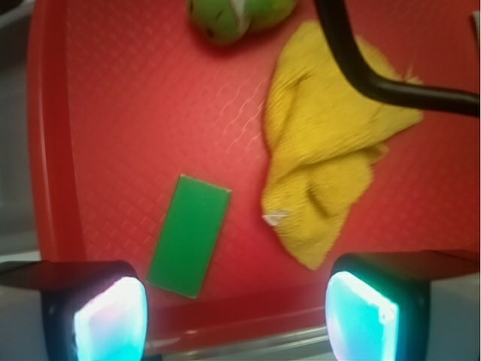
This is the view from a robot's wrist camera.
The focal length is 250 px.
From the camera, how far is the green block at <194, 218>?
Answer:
13.6 centimeters
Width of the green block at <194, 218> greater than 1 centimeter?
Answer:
yes
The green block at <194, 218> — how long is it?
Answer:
6.2 centimeters
